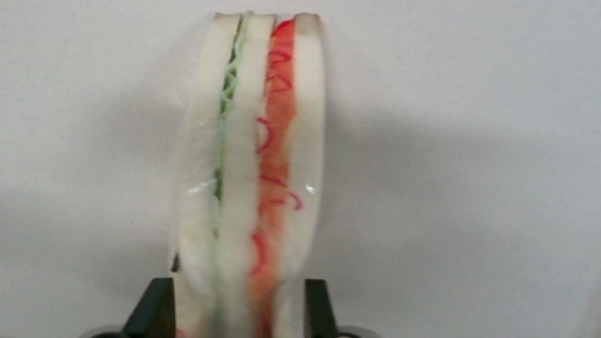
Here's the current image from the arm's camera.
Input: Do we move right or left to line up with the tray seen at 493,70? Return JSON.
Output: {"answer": "right"}
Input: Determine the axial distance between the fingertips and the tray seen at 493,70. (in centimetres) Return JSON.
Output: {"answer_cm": 6.6}
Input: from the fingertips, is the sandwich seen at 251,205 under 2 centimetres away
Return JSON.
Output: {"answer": false}
